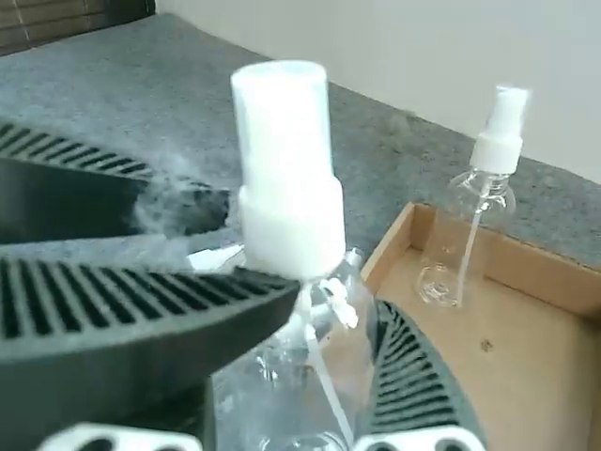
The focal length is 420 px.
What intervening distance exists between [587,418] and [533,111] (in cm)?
27.7

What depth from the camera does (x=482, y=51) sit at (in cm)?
40.4

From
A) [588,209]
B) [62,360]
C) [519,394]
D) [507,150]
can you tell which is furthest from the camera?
[588,209]

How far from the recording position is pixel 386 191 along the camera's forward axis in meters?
0.377

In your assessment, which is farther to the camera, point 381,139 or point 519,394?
point 381,139

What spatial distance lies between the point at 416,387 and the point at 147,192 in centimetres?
7.6

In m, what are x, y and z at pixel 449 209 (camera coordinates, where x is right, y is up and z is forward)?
(0.082, 0.010, 0.254)

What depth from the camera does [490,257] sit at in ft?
0.975

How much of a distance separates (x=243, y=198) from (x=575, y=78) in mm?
385

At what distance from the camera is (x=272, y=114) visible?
0.082m

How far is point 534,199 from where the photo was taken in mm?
377

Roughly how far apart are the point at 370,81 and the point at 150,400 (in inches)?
18.56

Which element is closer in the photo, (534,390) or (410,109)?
(534,390)

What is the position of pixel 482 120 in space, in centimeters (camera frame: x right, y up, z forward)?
(17.4, 10.8, 43.4)

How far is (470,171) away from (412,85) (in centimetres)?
26.5

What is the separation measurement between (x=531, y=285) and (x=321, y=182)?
0.256 m

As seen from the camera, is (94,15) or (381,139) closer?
(381,139)

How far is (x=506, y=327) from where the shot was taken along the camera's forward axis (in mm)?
278

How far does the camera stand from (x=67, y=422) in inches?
2.62

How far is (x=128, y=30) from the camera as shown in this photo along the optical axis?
61.1cm

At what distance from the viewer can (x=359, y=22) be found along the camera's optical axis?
0.466 meters

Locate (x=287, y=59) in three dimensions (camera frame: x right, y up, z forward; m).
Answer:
(-0.032, 0.216, 0.552)

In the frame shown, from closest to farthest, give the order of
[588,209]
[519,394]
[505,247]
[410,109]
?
[519,394]
[505,247]
[588,209]
[410,109]
